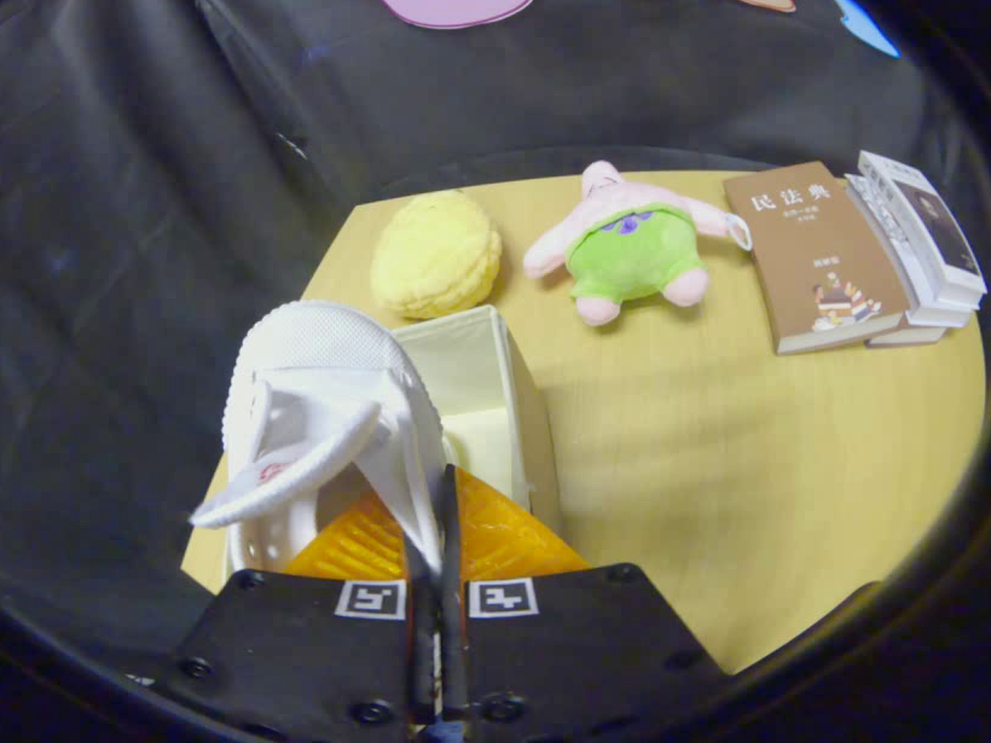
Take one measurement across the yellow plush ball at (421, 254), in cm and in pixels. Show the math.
True size ≈ 14.6 cm
Edges: (374, 254), (500, 254)
Size in pixels = 500 − 374 = 126 px
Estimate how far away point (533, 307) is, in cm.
43.8
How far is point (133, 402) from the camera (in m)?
0.529
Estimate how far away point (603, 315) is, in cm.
35.0
